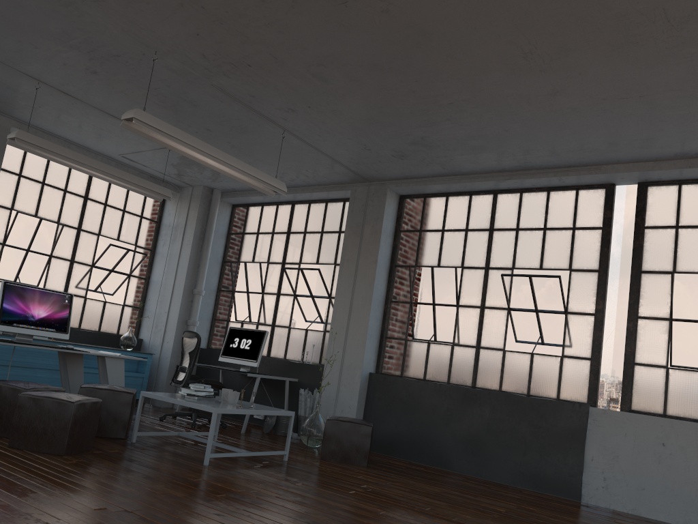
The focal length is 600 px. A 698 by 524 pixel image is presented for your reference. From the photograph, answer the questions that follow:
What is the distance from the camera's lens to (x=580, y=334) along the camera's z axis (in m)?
6.13

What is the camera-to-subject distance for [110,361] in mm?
6225

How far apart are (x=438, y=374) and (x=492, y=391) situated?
0.75 m

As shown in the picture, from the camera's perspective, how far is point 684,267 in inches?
225

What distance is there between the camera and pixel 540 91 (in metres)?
4.77

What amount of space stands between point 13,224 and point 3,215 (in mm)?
164

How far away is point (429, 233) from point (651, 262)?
2491mm

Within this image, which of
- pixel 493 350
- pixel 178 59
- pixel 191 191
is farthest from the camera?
pixel 191 191

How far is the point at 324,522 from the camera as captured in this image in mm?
3547

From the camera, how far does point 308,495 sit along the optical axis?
13.8 ft

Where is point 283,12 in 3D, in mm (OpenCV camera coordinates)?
(-453, -1850, 4202)

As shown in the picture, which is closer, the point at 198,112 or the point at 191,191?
the point at 198,112

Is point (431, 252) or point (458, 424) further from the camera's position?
point (431, 252)

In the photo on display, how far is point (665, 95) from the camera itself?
4.54 metres

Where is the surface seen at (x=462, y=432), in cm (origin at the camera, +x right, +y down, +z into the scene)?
(121, 164, 646)

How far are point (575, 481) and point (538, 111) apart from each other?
342 centimetres

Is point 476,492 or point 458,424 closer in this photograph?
point 476,492

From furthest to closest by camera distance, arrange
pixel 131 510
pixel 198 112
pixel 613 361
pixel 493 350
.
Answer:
pixel 613 361, pixel 493 350, pixel 198 112, pixel 131 510

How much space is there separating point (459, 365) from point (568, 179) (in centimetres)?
232

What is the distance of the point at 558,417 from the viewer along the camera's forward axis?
19.5ft

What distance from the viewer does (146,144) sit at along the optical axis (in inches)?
294

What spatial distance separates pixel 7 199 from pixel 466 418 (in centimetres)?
616

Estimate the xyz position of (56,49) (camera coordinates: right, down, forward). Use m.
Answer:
(-2.55, -2.00, 5.27)
